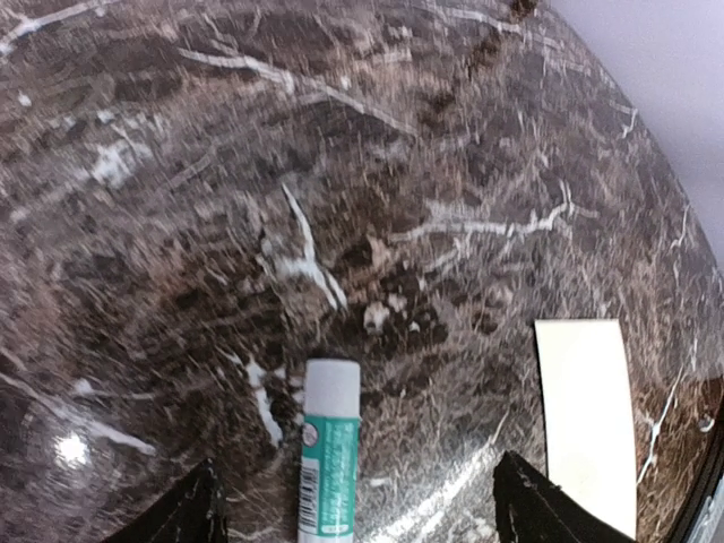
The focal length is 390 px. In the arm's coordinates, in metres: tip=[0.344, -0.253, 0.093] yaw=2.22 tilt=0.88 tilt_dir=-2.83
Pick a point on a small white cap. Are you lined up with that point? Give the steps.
Small white cap: at (333, 379)
Spot straight below the gripper: (306, 461)
Offset right in the picture: about 0.010 m
Offset up in the picture: about 0.034 m
Picture right, in the arm's axes = (cos(yaw), sin(yaw)) = (cos(2.22), sin(2.22)) = (-0.605, 0.797)
Picture up, in the arm's axes = (-sin(yaw), cos(yaw)) = (-0.797, -0.605)
Move = offset right * picture right + offset up * picture up = 0.010 * (-0.605, 0.797) + 0.034 * (-0.797, -0.605) = (-0.033, -0.013) m
Target = tip + move = (0.344, -0.253) + (-0.033, -0.013) = (0.311, -0.266) m
Length of the move = sqrt((-0.033)^2 + (-0.013)^2) = 0.035 m
Lined up (within 0.02 m)? 0.035 >= 0.02, so no
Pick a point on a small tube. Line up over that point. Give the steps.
Small tube: at (330, 432)
Spot straight below the gripper: (306, 461)
Offset right in the picture: about 0.009 m
Offset up in the picture: about 0.012 m
Picture right, in the arm's axes = (cos(yaw), sin(yaw)) = (cos(2.22), sin(2.22)) = (-0.605, 0.797)
Picture up, in the arm's axes = (-sin(yaw), cos(yaw)) = (-0.797, -0.605)
Move = offset right * picture right + offset up * picture up = 0.009 * (-0.605, 0.797) + 0.012 * (-0.797, -0.605) = (-0.015, 0.000) m
Target = tip + move = (0.344, -0.253) + (-0.015, 0.000) = (0.329, -0.253) m
Length of the move = sqrt((-0.015)^2 + 0.000^2) = 0.015 m
Lined up already (within 0.02 m)? 0.015 < 0.02, so yes
